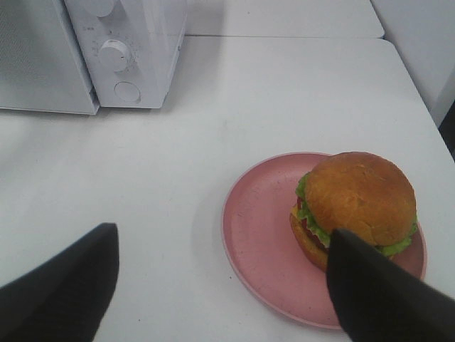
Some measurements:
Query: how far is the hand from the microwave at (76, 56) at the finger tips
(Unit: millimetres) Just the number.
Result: 441
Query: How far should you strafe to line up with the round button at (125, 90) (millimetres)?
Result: 142 left
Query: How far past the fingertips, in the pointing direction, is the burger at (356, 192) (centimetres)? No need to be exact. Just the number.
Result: 17
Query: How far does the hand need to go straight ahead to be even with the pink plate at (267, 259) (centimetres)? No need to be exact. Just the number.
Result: 20
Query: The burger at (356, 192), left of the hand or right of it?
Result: right
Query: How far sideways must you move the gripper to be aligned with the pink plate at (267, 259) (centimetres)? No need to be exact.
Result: 4 right
